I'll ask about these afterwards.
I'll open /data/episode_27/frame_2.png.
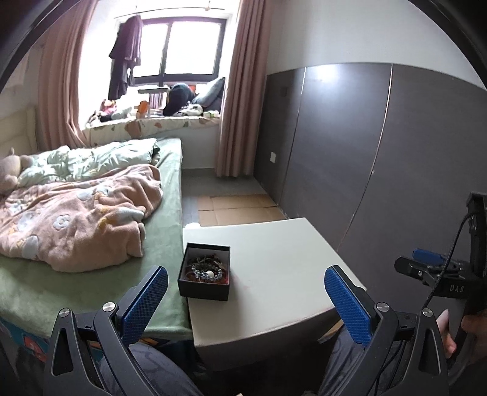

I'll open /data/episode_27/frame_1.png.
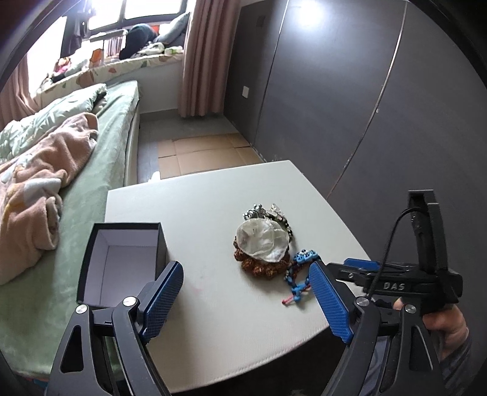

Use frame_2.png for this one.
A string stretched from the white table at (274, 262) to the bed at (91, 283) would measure 0.480 meters.
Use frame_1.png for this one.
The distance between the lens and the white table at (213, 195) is 0.347 meters.
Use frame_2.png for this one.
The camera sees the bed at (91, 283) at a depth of 0.315 meters.
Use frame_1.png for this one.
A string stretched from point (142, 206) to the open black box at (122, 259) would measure 0.109 meters.
